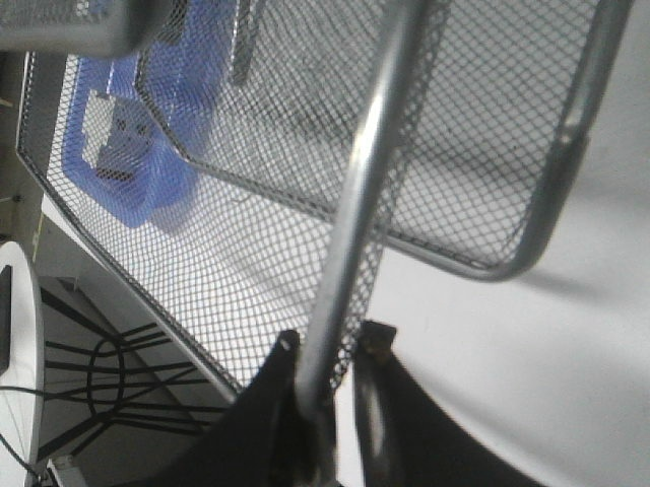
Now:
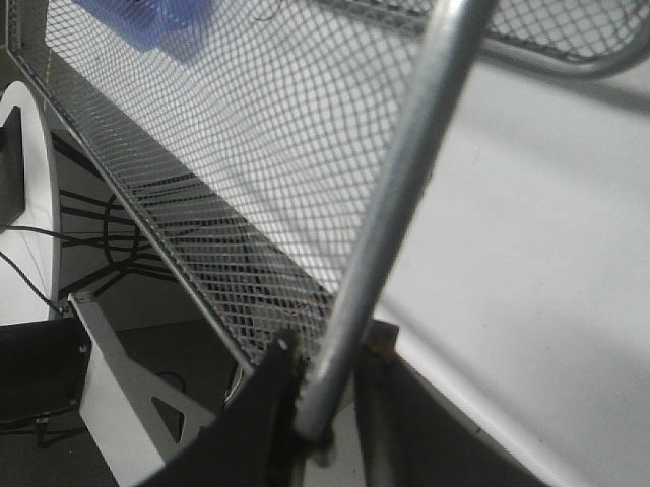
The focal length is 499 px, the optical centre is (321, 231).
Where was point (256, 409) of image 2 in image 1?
on the gripper
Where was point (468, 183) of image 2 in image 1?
[416, 343]
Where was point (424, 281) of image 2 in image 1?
hidden
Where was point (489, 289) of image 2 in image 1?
hidden
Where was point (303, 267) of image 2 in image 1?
hidden
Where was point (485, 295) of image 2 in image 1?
hidden
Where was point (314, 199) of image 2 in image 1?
hidden
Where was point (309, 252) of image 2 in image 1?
hidden
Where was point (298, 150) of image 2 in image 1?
[269, 312]
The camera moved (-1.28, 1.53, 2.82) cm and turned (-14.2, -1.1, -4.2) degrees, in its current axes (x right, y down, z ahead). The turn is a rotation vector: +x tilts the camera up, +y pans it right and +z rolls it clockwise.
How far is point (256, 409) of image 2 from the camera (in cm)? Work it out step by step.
In image 1: it moves with the camera, so can't triangulate
Depth by eye ~ 8.0 cm
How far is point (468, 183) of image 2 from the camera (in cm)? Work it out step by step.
In image 1: (416, 343)
Lens distortion: small
Without the rotation = (416, 343) rotated by (14.2, 1.1, 4.2) degrees = (420, 225)
Disparity in x = 420 - 468 = -48 px
Pixels from centre = 420 - 321 = 99 px
Depth = (focal length * move right - pixels from centre * move ahead) / disparity = (499 * (-1.28) - 99 * 2.82) / (-48) = (-638.72 - 279.18) / (-48) = -917.9 / (-48) = 19.1 cm
